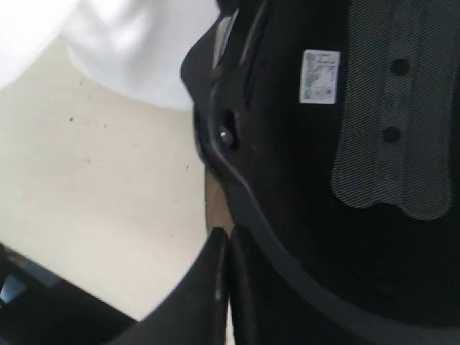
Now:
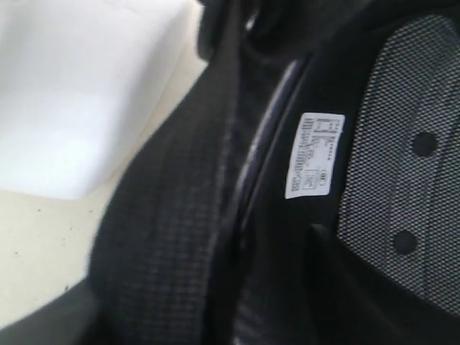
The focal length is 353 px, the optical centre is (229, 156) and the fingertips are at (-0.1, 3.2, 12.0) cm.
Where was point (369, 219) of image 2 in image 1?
[364, 118]
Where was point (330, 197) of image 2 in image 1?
[336, 105]
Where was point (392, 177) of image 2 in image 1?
[378, 90]
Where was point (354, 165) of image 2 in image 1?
[350, 83]
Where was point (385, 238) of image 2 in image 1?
[377, 131]
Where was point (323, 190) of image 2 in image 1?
[330, 100]
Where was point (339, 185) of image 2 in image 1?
[341, 97]
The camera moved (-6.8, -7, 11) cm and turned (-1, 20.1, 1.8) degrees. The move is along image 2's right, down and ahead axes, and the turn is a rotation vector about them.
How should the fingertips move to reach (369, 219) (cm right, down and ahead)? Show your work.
Match in image 1: (364, 118)
Lens distortion: small
Corrected for the turn = (364, 118) rotated by (1, -20.1, -1.8) degrees = (233, 112)
Shift in x = 233 - 369 = -136 px
Pixels from centre = 233 - 229 = 4 px
Depth = (focal length * move right - pixels from centre * move ahead) / shift = (353 * (-6.8) - 4 * 11) / (-136) = (-2400.4 - 44) / (-136) = -2444.4 / (-136) = 18.0 cm
Right of the camera = (x - centre x) * depth / focal length = (369 - 229) * 18.0 / 353 = 7.1 cm
Down from the camera = (y - centre y) * depth / focal length = (219 - 156) * 18.0 / 353 = 3.2 cm
Offset = (right, down, depth) - fingertips = (7.1, 3.2, 18.0) - (-0.1, 3.2, 12.0) = (7.2, 0.0, 6.0) cm
Between the fingers? no
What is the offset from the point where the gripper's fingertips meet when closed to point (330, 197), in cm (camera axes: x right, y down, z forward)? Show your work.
Match in image 1: (336, 105)
Lens distortion: small
Corrected for the turn = (336, 105) rotated by (1, -20.1, -1.8) degrees = (207, 100)
Shift in x = 207 - 330 = -123 px
Pixels from centre = 207 - 229 = -22 px
Depth = (focal length * move right - pixels from centre * move ahead) / shift = (353 * (-6.8) - (-22) * 11) / (-123) = (-2400.4 - (-242)) / (-123) = -2158.4 / (-123) = 17.5 cm
Right of the camera = (x - centre x) * depth / focal length = (330 - 229) * 17.5 / 353 = 5.0 cm
Down from the camera = (y - centre y) * depth / focal length = (197 - 156) * 17.5 / 353 = 2.0 cm
Offset = (right, down, depth) - fingertips = (5.0, 2.0, 17.5) - (-0.1, 3.2, 12.0) = (5.1, -1.2, 5.5) cm
Between the fingers? no
